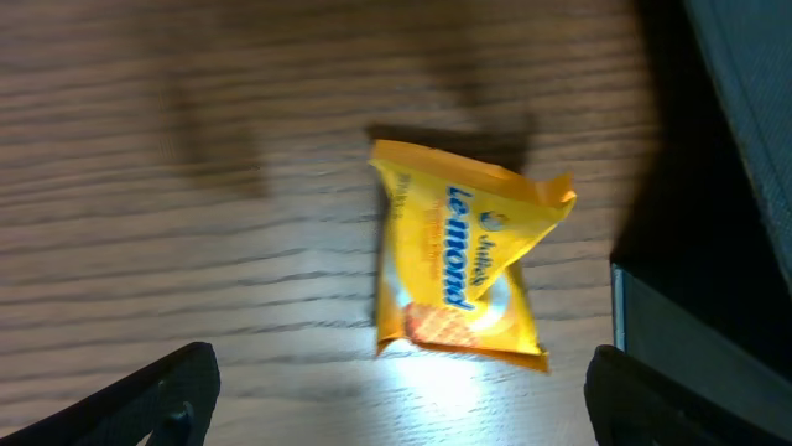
Q: Figure out the distance from the fingertips to the yellow cheese packet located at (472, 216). (Unit: centimeters) Reply in plain English.
A: Roughly 5.0 cm.
